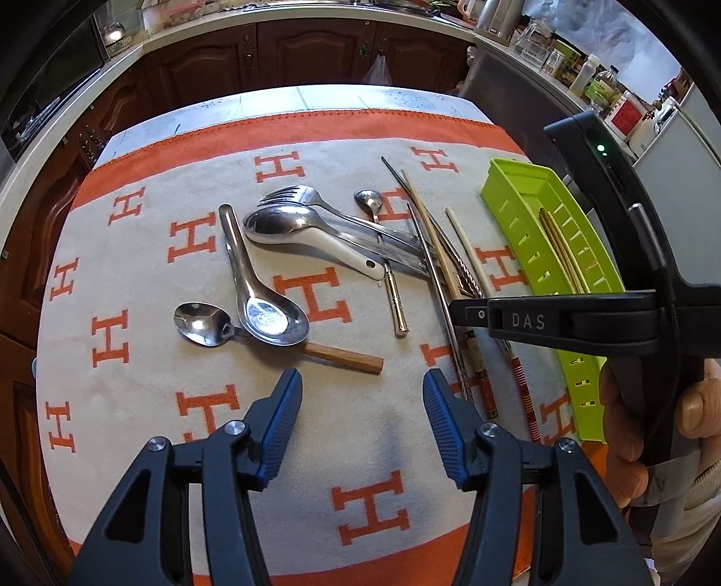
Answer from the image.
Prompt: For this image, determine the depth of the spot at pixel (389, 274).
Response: 20.3 cm.

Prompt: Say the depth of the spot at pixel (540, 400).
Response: 18.3 cm.

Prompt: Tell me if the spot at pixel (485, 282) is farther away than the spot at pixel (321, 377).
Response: Yes.

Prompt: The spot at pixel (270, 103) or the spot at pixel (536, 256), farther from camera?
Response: The spot at pixel (270, 103).

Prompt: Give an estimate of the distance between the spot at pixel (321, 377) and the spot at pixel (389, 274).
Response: 8.9 cm.

